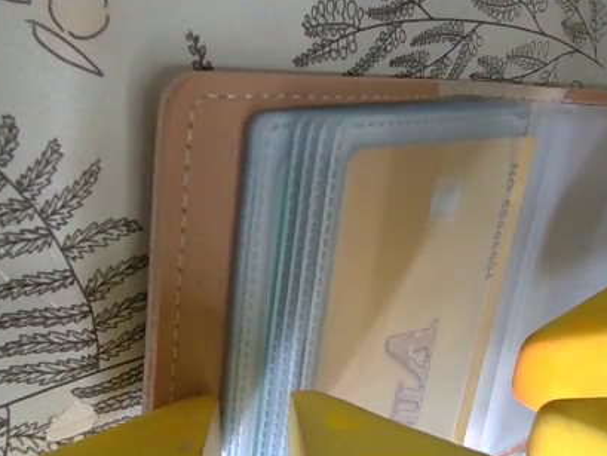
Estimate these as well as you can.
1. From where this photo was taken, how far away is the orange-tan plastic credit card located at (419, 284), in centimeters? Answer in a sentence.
The z-distance from the camera to the orange-tan plastic credit card located at (419, 284) is 11.0 centimeters.
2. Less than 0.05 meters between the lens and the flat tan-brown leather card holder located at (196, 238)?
no
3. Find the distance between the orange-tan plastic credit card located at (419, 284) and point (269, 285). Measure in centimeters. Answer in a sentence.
Point (269, 285) lies at a distance from the orange-tan plastic credit card located at (419, 284) of about 3.4 centimeters.
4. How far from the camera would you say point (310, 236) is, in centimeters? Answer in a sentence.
Along the camera's viewing axis, point (310, 236) is 8.8 centimeters out.
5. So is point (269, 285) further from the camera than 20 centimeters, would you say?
no
